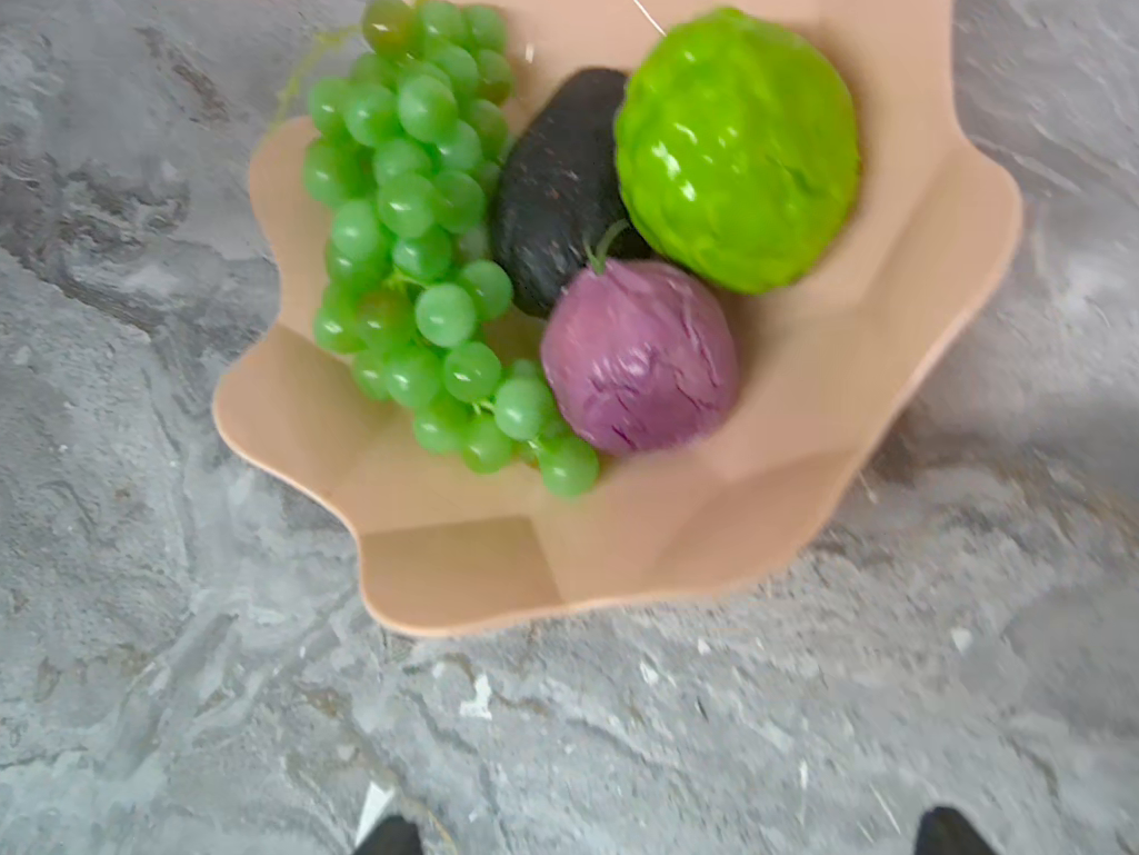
Q1. What distance separates the purple ball located at 641,369 from the camera? Give it in mm. Roughly is fine.
A1. approx. 215 millimetres

Q2. Does a 120 millimetres opening suffice to grasp the purple ball located at 641,369 across its width? Return a boolean.
A2. true

Q3. How wide does the hand have to open to take the bumpy green ball located at 738,138? Give it in mm. Roughly is fine.
A3. approx. 74 millimetres

Q4. Could you estimate how far the fruit bowl is from the camera? Give it in mm. Roughly is fine.
A4. approx. 223 millimetres

Q5. How far does the dark avocado lie from the point of view of this shot? Give it in mm. Roughly is fine.
A5. approx. 246 millimetres

